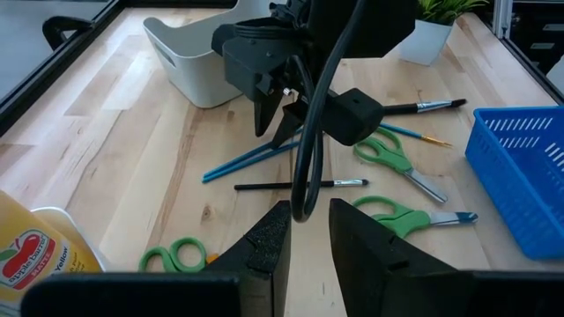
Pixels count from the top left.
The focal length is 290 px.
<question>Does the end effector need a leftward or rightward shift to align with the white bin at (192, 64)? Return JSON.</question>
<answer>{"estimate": "left"}</answer>
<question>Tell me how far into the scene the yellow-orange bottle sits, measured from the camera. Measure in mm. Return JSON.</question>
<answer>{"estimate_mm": 156}</answer>
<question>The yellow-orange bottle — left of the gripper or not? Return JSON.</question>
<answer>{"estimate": true}</answer>
